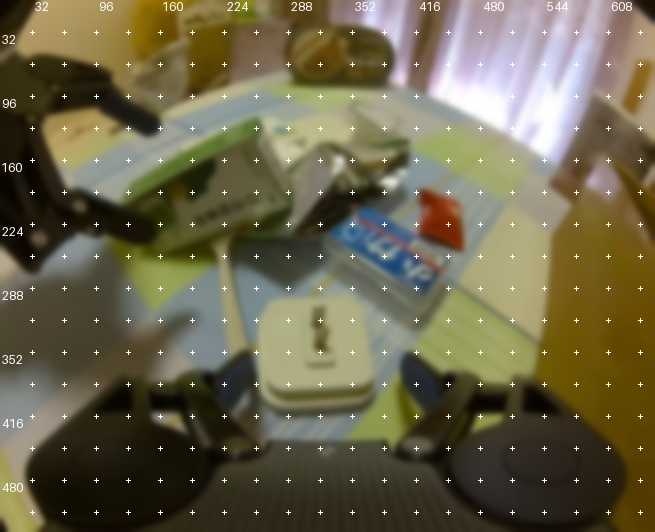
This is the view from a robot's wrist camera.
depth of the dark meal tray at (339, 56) Approximately 44.4cm.
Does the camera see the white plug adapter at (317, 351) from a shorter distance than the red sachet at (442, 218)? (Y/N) Y.
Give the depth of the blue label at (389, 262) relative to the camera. Approximately 19.5cm.
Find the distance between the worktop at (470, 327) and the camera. Approximately 20.6cm.
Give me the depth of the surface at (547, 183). Approximately 38.1cm.
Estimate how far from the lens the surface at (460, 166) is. Approximately 35.3cm.
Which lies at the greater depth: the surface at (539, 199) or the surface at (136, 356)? The surface at (539, 199).
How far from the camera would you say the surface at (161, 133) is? Approximately 34.5cm.
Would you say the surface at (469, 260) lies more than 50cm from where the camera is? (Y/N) N.
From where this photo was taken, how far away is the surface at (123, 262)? Approximately 20.8cm.
